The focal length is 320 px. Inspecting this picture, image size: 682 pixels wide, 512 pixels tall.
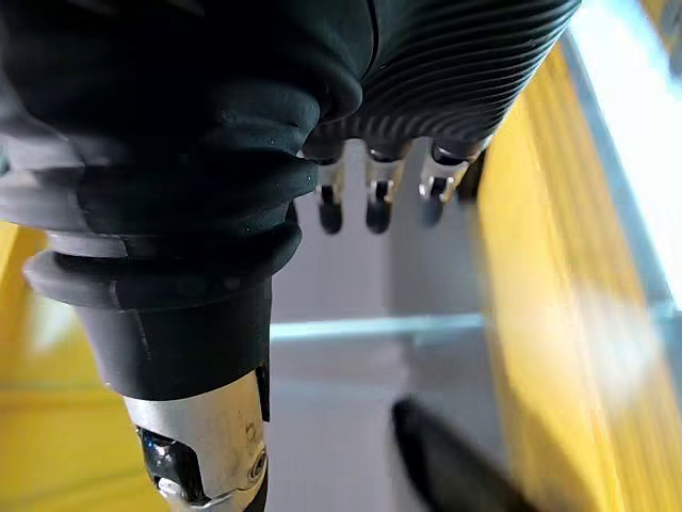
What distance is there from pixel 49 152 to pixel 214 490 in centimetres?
8.6

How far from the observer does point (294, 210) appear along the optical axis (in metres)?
0.093

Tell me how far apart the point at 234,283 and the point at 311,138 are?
0.195 feet

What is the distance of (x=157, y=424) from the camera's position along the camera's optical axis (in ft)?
0.249

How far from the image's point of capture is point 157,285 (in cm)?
5.8

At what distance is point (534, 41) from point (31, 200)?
9.7cm

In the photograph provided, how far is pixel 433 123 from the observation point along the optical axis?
0.302 ft

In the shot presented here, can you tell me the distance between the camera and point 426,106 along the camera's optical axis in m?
0.085

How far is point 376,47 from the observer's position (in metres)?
0.061

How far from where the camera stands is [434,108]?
3.36 inches

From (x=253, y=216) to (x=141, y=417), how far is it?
0.181 ft

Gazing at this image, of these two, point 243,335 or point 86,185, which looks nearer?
point 86,185

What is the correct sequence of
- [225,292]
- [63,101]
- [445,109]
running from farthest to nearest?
1. [445,109]
2. [225,292]
3. [63,101]

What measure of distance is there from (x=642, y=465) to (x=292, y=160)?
22.5 centimetres

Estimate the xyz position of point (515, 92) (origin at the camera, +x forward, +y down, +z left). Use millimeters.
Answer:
(84, -46, -47)

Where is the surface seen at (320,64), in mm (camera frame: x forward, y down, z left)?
(53, -34, 3)

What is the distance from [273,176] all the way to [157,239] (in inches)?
0.94

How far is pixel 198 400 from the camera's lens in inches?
2.98

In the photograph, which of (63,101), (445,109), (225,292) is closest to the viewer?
(63,101)

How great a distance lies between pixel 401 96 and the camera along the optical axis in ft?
0.262

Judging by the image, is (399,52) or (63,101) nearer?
(63,101)

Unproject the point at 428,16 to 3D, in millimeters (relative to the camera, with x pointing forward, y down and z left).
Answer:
(61, -48, -17)
